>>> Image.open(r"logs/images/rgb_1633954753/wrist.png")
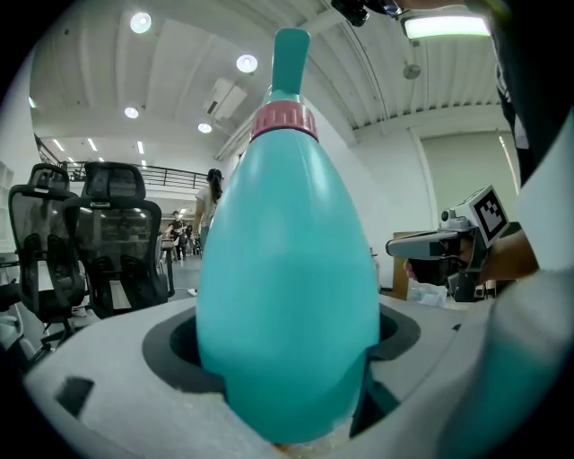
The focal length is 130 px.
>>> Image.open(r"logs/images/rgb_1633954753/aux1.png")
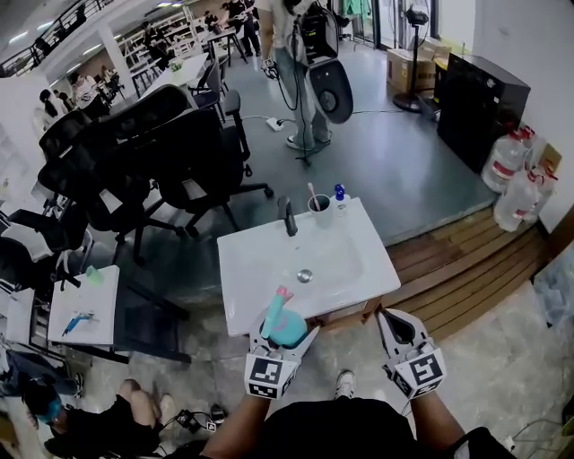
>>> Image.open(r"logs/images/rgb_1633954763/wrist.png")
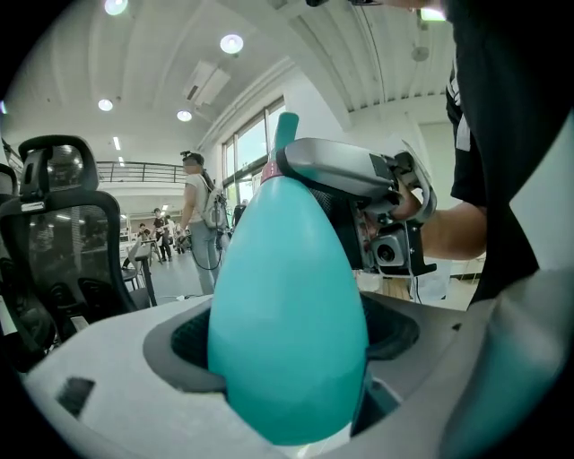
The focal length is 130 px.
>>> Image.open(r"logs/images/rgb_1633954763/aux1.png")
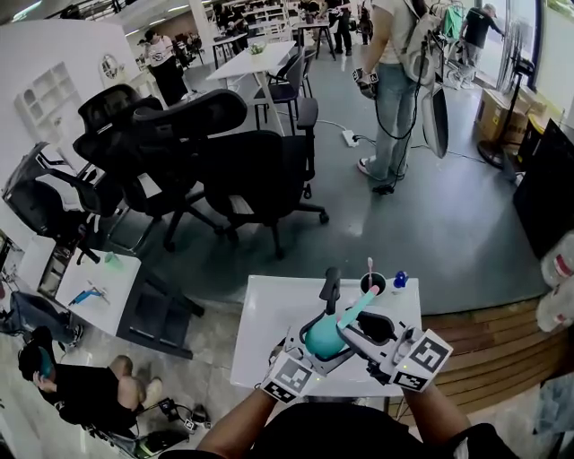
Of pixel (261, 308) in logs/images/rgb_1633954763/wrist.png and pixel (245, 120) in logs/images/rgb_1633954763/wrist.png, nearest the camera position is pixel (261, 308) in logs/images/rgb_1633954763/wrist.png.
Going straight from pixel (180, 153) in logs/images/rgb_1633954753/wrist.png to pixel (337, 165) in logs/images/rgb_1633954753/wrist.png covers 5.32 m.
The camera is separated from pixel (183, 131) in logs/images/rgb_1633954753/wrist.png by 3.55 m.
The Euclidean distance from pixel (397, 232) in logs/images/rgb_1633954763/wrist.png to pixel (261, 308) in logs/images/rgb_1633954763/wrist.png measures 0.13 m.
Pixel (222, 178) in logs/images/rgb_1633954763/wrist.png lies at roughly 4.66 m from the camera.
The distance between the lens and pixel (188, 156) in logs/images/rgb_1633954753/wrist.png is 4.08 m.
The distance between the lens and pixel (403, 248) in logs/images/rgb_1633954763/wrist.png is 0.10 m.
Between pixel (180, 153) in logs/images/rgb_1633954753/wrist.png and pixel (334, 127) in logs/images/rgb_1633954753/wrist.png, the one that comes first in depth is pixel (334, 127) in logs/images/rgb_1633954753/wrist.png.
